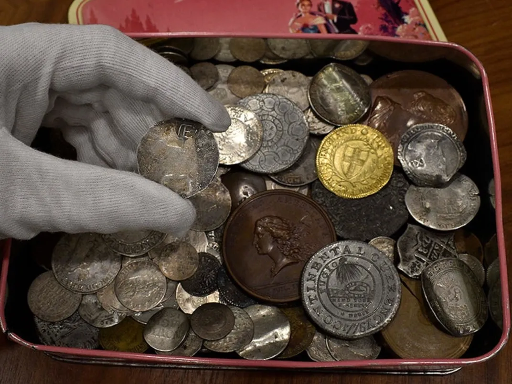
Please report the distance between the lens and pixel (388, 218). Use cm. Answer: 32.5 centimetres
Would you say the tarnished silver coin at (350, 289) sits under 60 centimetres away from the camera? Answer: Yes
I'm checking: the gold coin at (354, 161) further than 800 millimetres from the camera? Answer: No
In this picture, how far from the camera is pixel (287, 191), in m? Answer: 0.325 metres
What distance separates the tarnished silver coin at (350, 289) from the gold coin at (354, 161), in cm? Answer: 5.4 centimetres
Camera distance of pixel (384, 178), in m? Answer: 0.325 metres
